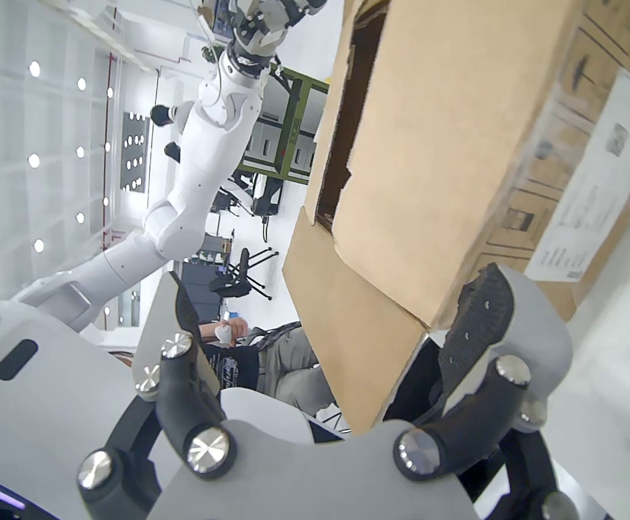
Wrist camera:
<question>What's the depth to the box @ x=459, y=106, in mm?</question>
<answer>150</answer>
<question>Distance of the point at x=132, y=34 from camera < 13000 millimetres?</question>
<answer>Yes</answer>
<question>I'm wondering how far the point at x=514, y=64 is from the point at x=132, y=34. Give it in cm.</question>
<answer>826</answer>
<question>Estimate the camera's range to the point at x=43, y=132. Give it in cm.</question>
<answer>454</answer>
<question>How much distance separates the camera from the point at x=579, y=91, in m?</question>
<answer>0.12</answer>
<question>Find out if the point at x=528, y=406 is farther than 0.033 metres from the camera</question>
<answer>Yes</answer>
